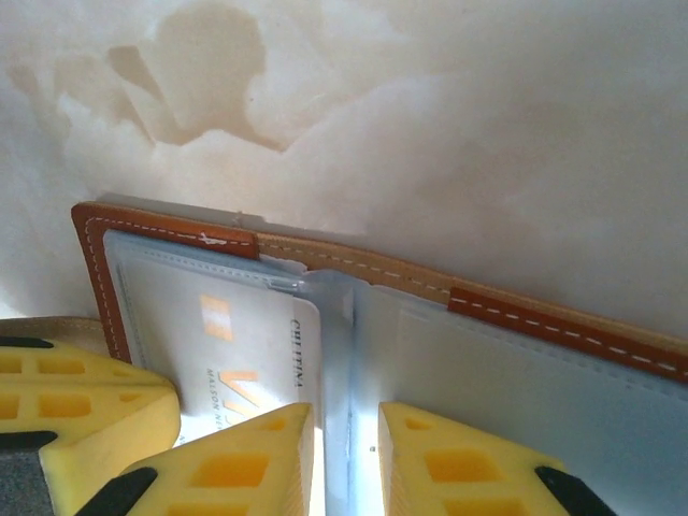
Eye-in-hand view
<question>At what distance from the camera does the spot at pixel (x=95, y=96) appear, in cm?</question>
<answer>9.8</answer>
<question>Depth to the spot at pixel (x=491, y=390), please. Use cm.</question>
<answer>7.7</answer>
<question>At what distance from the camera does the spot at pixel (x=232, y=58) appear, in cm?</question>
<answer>8.1</answer>
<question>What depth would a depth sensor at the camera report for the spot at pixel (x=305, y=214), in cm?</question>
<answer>8.9</answer>
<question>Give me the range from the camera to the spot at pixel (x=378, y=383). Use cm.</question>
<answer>8.9</answer>
